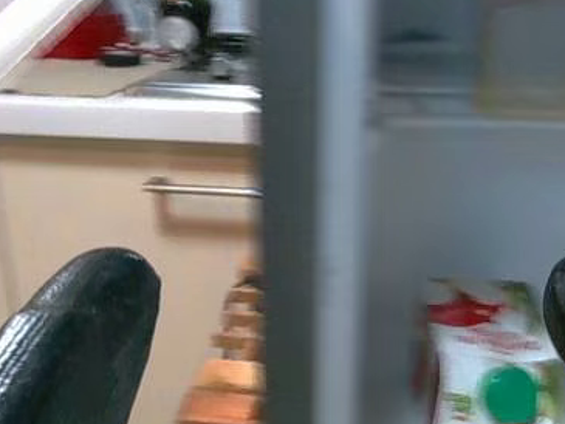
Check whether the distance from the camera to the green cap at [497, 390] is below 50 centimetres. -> yep
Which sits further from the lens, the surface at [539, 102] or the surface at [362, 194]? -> surface at [539, 102]
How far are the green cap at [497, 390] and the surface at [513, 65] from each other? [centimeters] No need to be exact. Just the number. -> 17
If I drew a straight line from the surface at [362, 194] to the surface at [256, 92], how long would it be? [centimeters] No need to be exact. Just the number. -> 6
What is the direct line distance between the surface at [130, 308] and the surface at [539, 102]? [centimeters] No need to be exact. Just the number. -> 29
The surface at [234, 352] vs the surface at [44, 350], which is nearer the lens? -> surface at [44, 350]
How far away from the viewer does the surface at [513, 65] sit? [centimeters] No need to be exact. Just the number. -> 31
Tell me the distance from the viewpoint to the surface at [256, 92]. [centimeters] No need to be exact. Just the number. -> 22
